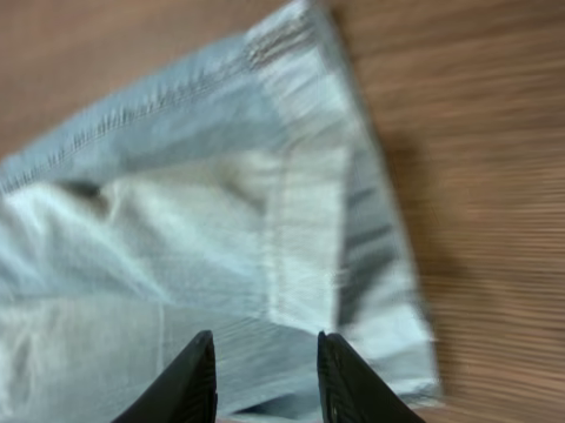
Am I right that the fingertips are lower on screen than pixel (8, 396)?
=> no
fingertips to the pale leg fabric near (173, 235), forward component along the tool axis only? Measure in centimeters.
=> 12
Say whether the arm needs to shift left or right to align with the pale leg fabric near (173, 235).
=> left
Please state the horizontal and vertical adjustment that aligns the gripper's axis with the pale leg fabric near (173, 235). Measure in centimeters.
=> 6 left; 3 down
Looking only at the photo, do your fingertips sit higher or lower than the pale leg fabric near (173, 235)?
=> lower
